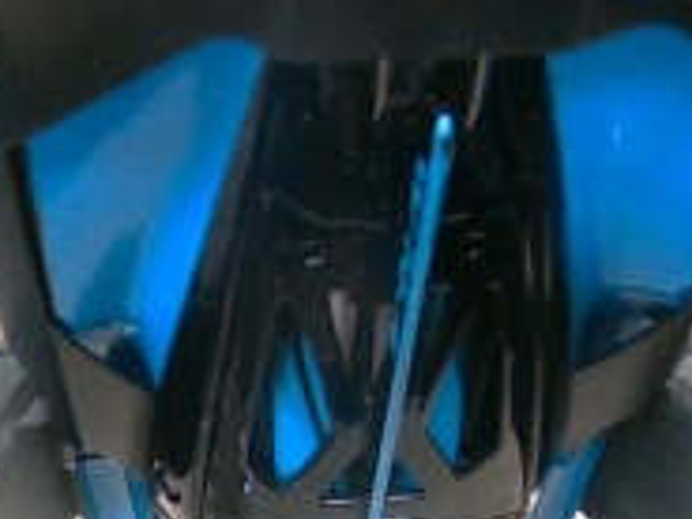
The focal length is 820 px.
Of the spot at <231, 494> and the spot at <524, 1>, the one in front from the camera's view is the spot at <524, 1>.
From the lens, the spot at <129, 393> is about 2.6 in away.
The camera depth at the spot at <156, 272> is 2.4 in.
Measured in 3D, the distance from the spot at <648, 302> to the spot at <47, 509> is 2.3 in.
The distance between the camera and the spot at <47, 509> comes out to 3.0 in.
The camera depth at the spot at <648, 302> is 2.7 in.
